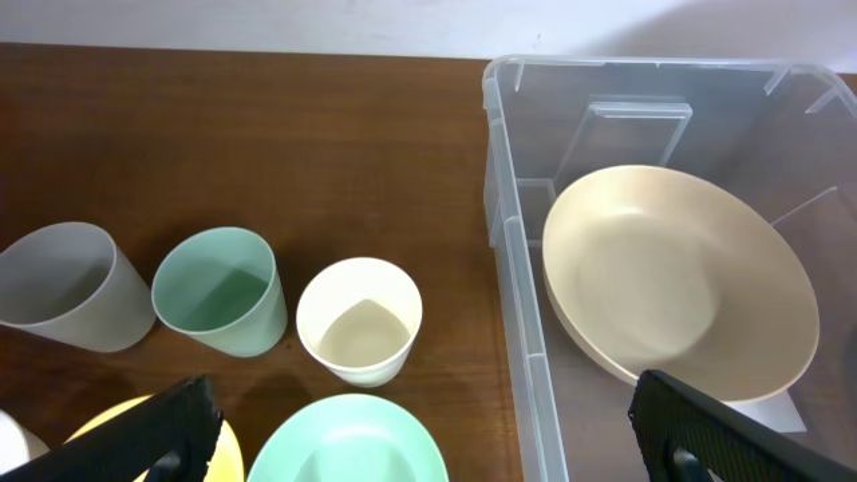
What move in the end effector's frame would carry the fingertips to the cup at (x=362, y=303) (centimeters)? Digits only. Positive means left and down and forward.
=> [5.2, 11.8, 21.0]
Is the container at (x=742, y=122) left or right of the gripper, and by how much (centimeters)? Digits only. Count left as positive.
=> -27.5
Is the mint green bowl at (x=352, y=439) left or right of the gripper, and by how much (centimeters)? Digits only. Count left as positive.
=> 5.3
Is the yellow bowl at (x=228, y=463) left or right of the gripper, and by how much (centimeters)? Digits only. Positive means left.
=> 13.2
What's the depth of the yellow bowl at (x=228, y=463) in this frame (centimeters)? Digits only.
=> 28.3
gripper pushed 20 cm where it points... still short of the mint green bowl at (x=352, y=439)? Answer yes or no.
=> no
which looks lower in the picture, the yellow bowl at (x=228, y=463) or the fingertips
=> the yellow bowl at (x=228, y=463)
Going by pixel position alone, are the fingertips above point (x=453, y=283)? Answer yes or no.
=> no
